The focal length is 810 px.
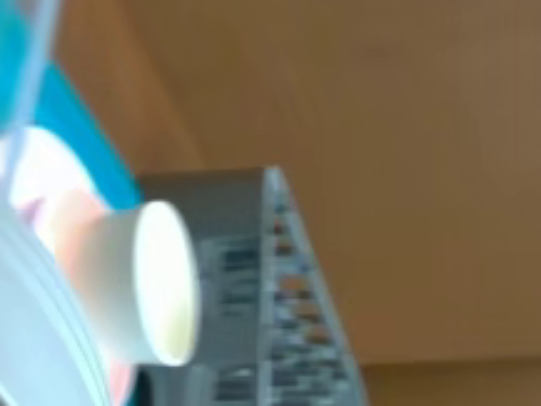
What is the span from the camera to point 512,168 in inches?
32.49

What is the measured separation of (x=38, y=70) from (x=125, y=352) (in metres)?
0.153

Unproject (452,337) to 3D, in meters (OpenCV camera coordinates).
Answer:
(0.233, 0.180, 1.123)

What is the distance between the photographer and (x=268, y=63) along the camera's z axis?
2.345 ft

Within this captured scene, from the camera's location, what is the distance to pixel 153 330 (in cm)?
34.8

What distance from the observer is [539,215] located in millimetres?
886

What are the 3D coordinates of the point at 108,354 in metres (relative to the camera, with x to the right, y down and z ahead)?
(-0.075, 0.070, 0.362)

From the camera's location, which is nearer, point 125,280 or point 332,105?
point 125,280

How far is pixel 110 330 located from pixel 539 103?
0.518 m

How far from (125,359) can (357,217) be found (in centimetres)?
56.2

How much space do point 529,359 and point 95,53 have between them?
34.65 inches

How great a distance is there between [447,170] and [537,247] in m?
0.178

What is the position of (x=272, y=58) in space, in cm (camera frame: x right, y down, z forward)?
(-0.2, -12.1, 70.9)

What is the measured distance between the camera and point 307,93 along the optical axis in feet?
2.439

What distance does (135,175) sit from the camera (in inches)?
24.54

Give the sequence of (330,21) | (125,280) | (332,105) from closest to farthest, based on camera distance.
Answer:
(125,280) < (330,21) < (332,105)

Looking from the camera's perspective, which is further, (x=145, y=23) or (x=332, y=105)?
(x=332, y=105)

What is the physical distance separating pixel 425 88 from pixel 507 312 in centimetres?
42.8

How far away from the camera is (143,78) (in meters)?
0.663

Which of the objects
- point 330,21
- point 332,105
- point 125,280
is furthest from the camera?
point 332,105

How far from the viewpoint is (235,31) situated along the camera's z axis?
0.685 m

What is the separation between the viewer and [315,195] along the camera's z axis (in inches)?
34.29
